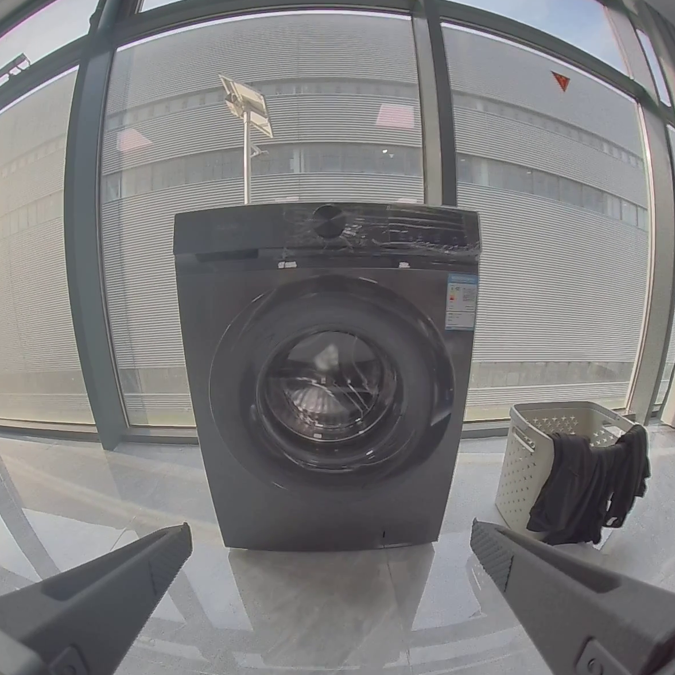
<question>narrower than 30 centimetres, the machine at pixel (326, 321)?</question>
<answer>no</answer>
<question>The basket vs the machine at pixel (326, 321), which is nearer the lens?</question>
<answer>the machine</answer>
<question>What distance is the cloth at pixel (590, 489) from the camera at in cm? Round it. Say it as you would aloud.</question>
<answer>fifty-seven centimetres</answer>
